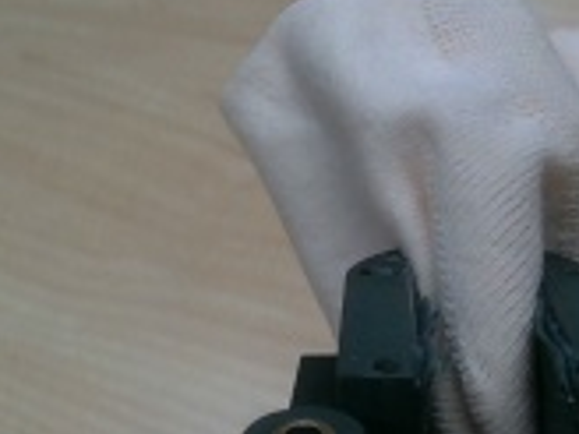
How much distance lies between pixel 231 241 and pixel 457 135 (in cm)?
20.1

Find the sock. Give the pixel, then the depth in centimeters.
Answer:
(488, 206), 8.7 centimeters

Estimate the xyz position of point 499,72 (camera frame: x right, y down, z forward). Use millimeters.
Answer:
(27, -19, 97)

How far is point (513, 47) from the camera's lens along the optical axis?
10.0 cm

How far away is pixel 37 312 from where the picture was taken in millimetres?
285

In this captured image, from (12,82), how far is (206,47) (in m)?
0.098

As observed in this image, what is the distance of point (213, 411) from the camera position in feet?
0.773

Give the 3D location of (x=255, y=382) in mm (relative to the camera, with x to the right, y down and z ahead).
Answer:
(-10, 52, 239)

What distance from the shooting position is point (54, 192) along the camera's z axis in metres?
0.334

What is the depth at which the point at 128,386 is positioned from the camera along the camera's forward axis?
0.823 ft

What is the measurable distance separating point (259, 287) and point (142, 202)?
73mm

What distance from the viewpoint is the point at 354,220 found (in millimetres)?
105

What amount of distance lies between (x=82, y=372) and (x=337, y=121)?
18.4 centimetres

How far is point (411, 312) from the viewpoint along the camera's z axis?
0.082 m

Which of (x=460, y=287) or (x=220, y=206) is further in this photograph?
(x=220, y=206)

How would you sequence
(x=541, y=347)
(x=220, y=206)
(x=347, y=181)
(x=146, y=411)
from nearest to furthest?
(x=541, y=347)
(x=347, y=181)
(x=146, y=411)
(x=220, y=206)

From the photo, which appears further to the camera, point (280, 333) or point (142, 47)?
point (142, 47)

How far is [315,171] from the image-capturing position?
0.109m
